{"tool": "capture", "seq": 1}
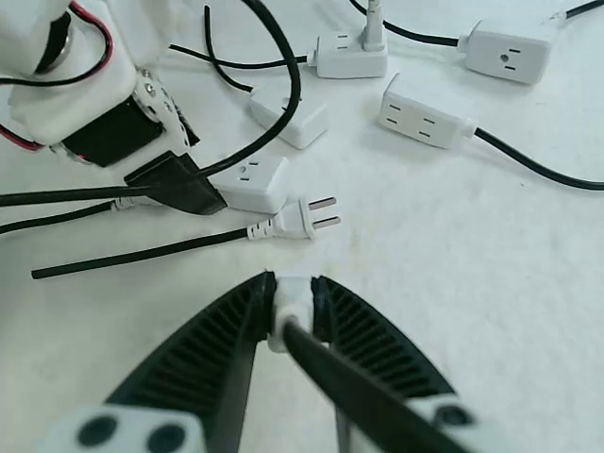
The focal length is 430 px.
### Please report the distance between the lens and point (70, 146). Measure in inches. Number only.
6.6

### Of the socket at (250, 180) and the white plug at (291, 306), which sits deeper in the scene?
socket

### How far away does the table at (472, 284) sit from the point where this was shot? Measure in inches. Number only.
8.2

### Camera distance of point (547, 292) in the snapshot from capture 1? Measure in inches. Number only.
7.9

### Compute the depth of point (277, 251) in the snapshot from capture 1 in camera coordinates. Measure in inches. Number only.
9.1

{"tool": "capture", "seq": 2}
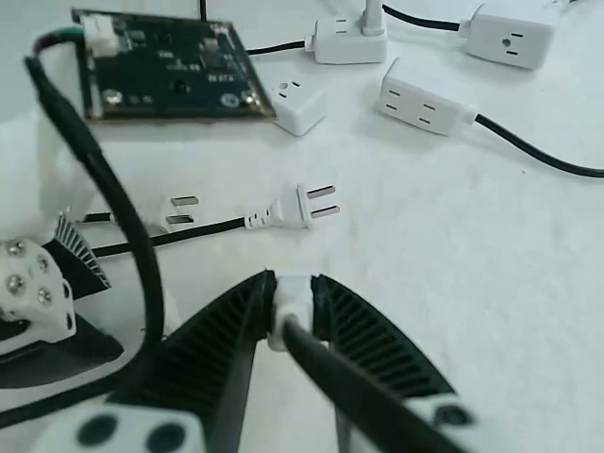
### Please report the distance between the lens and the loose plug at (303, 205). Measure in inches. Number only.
8.9

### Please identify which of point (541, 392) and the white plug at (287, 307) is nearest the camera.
white plug at (287, 307)

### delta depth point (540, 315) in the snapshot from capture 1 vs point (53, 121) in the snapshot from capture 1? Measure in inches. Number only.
1.6

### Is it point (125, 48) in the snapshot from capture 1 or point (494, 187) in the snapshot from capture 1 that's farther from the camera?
point (494, 187) in the snapshot from capture 1

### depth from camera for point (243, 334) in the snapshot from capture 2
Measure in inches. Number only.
4.0

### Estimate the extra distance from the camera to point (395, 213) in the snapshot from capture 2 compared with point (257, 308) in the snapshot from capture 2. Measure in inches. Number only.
4.3

